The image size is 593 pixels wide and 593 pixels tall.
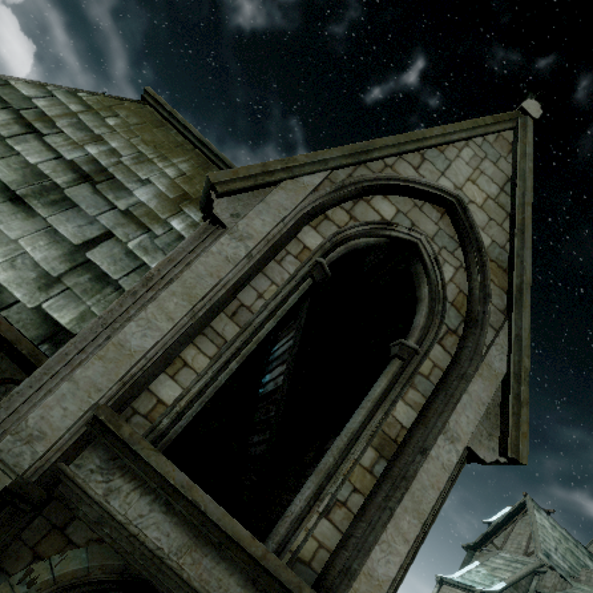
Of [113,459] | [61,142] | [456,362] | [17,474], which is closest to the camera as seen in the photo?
[17,474]

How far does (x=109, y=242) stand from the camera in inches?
266

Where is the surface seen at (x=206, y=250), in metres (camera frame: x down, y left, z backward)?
(-0.54, 1.11, -5.19)

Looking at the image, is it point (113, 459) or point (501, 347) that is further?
point (501, 347)

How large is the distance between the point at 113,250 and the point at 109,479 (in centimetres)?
389

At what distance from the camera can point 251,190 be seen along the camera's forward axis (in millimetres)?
5825

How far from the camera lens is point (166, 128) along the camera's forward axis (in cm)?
999

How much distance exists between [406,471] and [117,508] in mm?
3345

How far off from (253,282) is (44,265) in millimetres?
3029

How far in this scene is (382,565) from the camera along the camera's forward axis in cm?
449

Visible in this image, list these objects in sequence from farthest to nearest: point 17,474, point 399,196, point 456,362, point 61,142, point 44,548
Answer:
point 61,142 > point 399,196 > point 456,362 > point 44,548 > point 17,474

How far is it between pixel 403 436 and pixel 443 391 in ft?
2.87

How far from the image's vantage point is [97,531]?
3.96m

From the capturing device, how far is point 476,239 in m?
7.00

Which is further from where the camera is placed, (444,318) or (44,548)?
(444,318)

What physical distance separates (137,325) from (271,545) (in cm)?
290

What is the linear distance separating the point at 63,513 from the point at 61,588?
821 mm

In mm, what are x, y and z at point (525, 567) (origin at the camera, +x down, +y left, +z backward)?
(20967, -17592, -32725)

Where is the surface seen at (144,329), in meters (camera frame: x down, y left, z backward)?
(0.37, 1.69, -4.53)

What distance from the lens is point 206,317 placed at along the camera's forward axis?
5.02 meters

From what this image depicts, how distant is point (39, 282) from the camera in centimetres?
554

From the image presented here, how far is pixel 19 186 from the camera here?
6378 millimetres

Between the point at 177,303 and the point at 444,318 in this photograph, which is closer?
the point at 177,303
